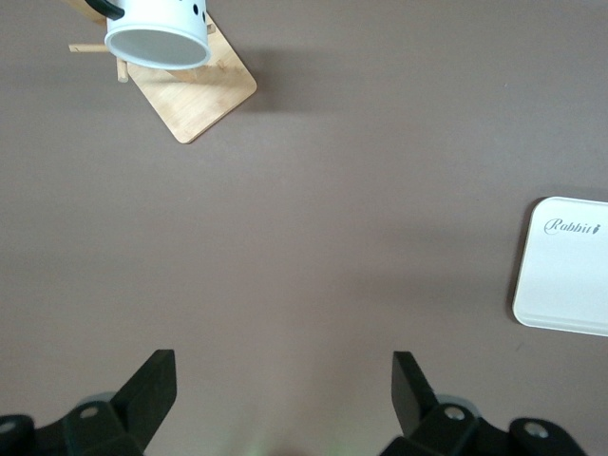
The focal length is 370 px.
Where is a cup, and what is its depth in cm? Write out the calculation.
Location: (157, 32)
Edges: (105, 35), (207, 35)
Size in the image = 207 − 105 = 102 px
Real size ≈ 8.8 cm
Depth = focal length × real size ÷ size in the image = 370 × 8.8 ÷ 102 = 31.9 cm
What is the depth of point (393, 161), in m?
0.604
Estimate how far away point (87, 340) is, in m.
0.679
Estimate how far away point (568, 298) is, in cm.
61.6
